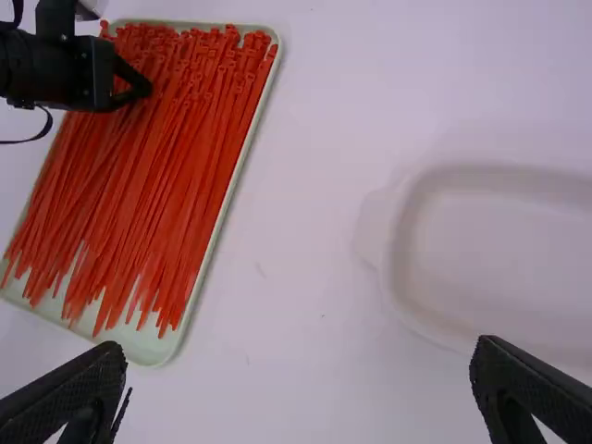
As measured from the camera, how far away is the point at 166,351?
1.133ft

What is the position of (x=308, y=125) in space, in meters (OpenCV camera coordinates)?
(0.011, -0.102, 0.365)

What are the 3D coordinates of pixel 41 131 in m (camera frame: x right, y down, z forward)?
(-0.334, -0.123, 0.469)

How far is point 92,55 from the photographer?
32.0 centimetres

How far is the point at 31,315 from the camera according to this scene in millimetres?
405

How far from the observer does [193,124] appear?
39.3 cm

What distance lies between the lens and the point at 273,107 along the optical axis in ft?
1.252

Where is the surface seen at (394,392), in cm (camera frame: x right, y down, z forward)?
(7.7, 13.2, 28.6)

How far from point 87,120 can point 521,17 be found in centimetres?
48.0

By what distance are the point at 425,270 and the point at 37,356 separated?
41.3 centimetres

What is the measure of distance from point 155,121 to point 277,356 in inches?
11.30

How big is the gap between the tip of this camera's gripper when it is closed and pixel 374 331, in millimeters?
222

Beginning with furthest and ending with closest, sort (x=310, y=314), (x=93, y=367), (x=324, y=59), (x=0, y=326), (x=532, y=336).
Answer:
(x=0, y=326) → (x=324, y=59) → (x=310, y=314) → (x=532, y=336) → (x=93, y=367)

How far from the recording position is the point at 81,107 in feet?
1.127

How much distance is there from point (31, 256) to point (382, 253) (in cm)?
40.5

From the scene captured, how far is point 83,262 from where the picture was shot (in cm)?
39.8

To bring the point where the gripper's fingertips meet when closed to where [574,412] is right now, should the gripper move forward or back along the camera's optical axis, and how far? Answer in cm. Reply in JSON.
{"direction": "back", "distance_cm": 3.4}

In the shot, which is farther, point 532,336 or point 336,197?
point 336,197

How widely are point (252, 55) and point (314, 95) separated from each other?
0.286ft

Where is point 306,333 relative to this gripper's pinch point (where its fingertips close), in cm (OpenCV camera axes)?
(0.8, 5.9, 22.2)

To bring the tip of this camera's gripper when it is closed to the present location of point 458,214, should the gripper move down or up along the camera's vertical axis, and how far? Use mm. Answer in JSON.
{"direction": "up", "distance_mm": 45}

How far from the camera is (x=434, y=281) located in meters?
0.295

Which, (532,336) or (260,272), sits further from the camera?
(260,272)

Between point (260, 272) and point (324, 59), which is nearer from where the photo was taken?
point (260, 272)

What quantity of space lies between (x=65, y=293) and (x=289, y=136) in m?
0.299

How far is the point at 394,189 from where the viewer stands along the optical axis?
28.4cm

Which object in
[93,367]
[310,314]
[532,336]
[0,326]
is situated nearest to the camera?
[93,367]
